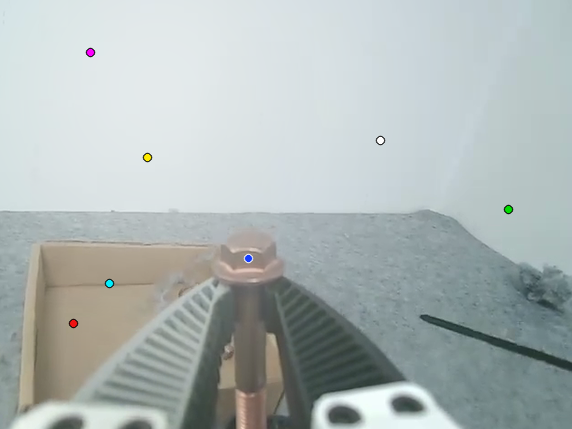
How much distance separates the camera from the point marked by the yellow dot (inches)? 18.7 in
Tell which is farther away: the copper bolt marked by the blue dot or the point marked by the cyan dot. the point marked by the cyan dot
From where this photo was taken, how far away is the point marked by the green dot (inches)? 26.6 in
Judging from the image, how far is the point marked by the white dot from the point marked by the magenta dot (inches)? 15.9 in
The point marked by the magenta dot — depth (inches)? 15.5 in
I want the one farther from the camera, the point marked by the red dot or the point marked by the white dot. the point marked by the white dot
